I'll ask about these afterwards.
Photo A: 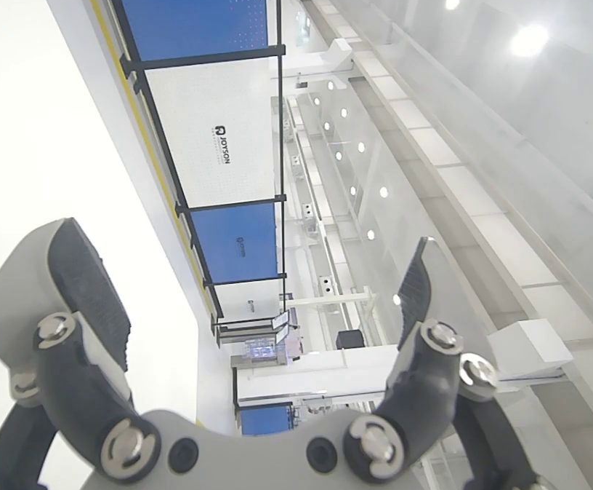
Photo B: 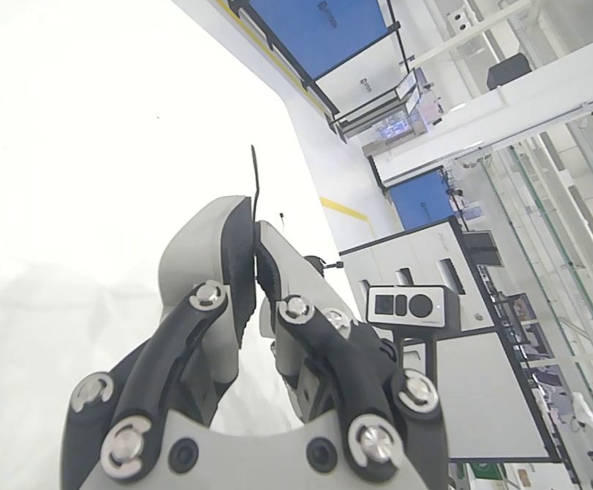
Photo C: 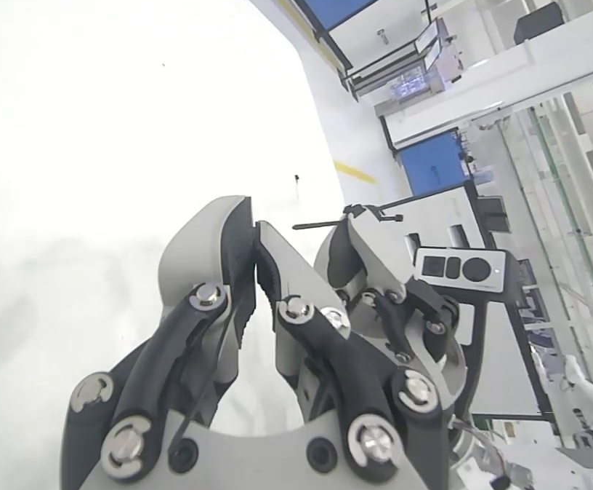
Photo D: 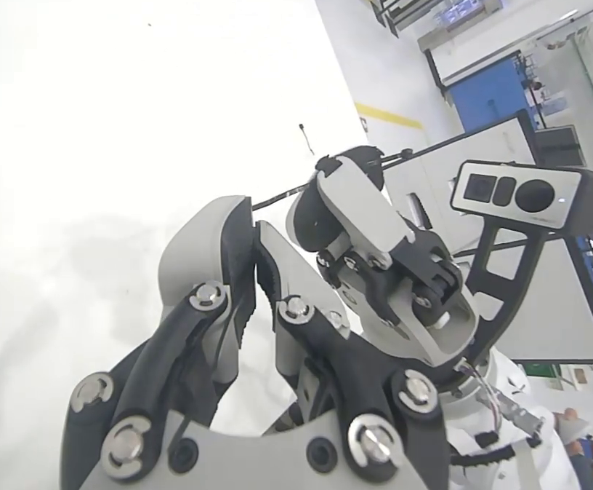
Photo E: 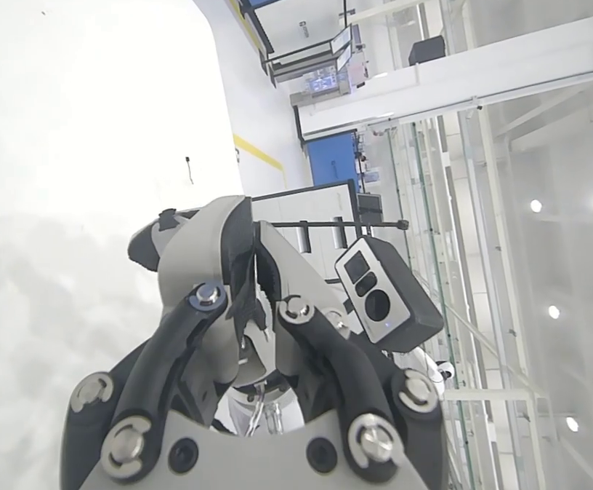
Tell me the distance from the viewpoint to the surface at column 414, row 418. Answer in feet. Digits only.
0.2
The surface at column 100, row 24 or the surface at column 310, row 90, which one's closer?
surface at column 100, row 24
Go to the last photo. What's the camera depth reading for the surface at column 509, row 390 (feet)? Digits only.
14.4
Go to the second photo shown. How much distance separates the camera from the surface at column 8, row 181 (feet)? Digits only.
0.6
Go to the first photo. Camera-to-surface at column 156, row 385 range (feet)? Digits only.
2.2
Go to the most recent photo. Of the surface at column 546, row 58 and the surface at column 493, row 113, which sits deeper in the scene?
surface at column 493, row 113
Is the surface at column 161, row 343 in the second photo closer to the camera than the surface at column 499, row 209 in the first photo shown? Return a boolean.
True
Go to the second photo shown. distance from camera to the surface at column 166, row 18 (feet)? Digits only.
1.3
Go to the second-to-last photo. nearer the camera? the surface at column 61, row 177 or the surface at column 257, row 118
surface at column 61, row 177
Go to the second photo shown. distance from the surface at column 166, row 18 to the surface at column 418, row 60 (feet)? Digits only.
13.4
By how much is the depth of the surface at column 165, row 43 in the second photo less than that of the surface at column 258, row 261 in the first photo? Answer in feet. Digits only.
10.1
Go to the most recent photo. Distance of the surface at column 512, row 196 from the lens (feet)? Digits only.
13.7
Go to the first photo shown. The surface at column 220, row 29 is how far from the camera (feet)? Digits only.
6.3
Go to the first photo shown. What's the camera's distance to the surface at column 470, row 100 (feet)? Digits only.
12.5
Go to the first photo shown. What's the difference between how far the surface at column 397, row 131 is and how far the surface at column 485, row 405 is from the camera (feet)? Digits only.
15.6
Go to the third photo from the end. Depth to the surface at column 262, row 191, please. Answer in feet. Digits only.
1.3
